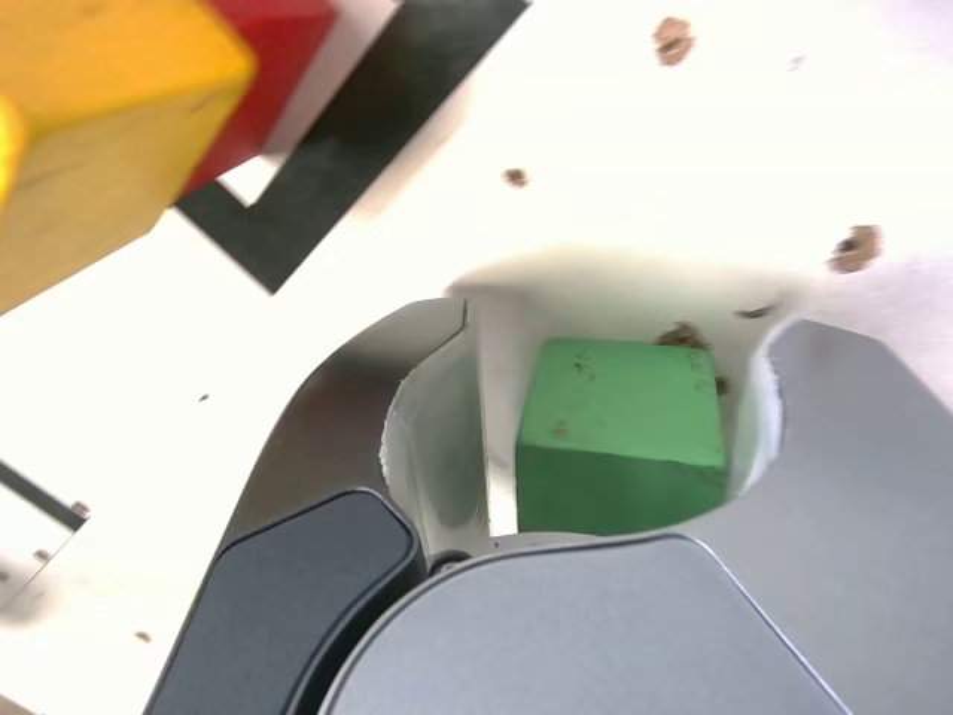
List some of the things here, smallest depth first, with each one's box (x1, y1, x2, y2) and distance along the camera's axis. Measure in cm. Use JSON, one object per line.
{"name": "yellow block", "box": [0, 0, 253, 313], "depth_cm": 6.3}
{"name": "red block", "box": [183, 0, 337, 194], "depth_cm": 10.2}

